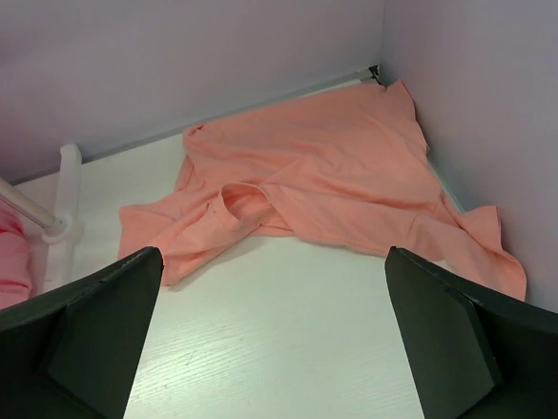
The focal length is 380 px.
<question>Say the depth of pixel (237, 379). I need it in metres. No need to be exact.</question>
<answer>about 0.46m</answer>
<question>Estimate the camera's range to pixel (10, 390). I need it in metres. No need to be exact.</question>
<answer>about 0.07m</answer>
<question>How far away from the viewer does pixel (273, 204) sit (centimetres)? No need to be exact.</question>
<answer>about 57cm</answer>
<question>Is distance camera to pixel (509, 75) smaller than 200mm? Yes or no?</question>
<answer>no</answer>
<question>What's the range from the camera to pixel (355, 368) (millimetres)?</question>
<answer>about 446mm</answer>
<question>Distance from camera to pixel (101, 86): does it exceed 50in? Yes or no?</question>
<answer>no</answer>
